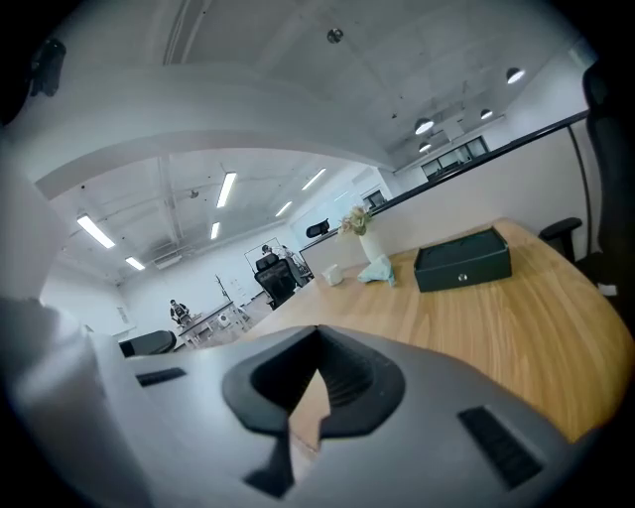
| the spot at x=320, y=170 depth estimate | 448.0 centimeters. |
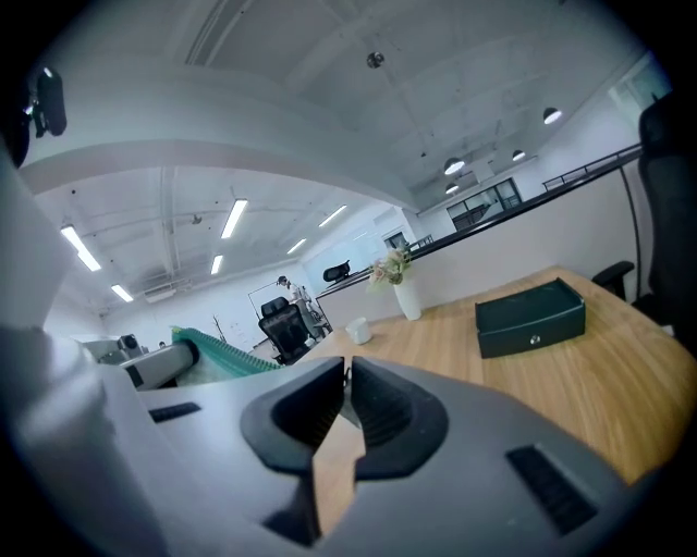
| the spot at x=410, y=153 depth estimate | 369.3 centimeters. |
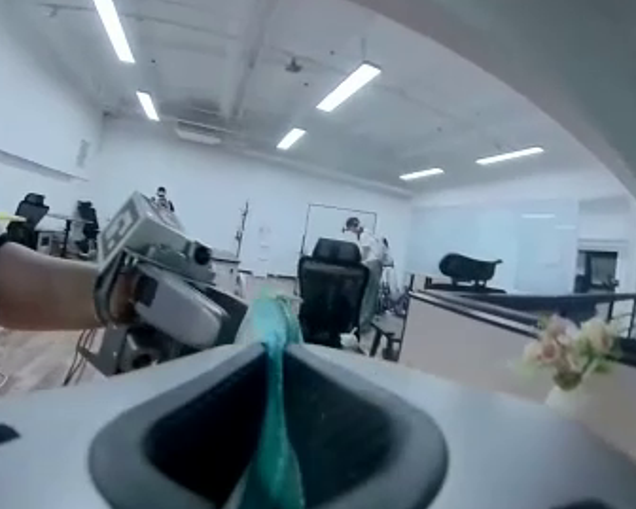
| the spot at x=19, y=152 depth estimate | 243.3 centimeters. |
